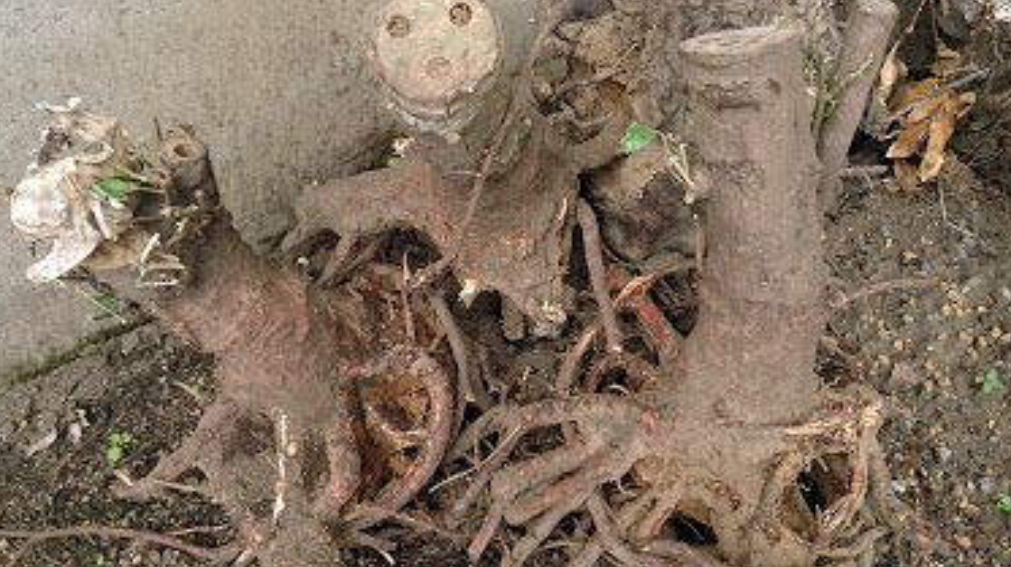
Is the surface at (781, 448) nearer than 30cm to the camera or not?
No
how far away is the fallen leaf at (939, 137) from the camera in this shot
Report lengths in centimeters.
Roughly 85.7cm.
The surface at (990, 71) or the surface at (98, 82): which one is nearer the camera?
Pretty sure it's the surface at (98, 82).
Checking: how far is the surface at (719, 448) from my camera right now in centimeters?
It's about 67.5cm away.
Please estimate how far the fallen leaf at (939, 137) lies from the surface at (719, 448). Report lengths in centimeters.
Best guess: 33.7cm.
